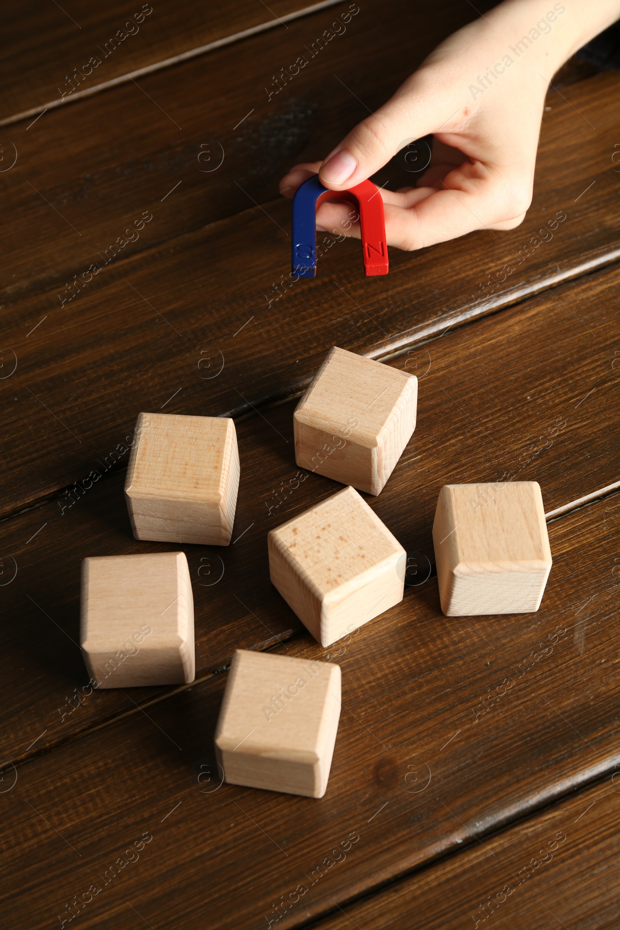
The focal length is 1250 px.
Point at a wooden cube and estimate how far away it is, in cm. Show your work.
Location: (336, 565)
Edges: (329, 498), (344, 634)
Size in pixels = √((344 - 329)² + (634 - 498)²) = 137 px
True size ≈ 4.6 cm
Depth = focal length × true size / size in pixels = 1250 × 4.6 / 137 = 42.0 cm
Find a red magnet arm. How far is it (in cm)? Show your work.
Location: (366, 222)
Edges: (353, 187), (386, 273)
Size in pixels = √((386 - 353)² + (273 - 187)²) = 92 px
True size ≈ 3.6 cm
Depth = focal length × true size / size in pixels = 1250 × 3.6 / 92 = 48.9 cm
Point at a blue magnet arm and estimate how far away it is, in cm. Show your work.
Location: (305, 228)
Edges: (301, 277), (309, 178)
Size in pixels = √((309 - 301)² + (277 - 178)²) = 99 px
True size ≈ 3.8 cm
Depth = focal length × true size / size in pixels = 1250 × 3.8 / 99 = 48.0 cm
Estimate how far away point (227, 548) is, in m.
0.450
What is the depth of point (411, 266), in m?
0.509
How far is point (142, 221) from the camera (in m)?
0.525
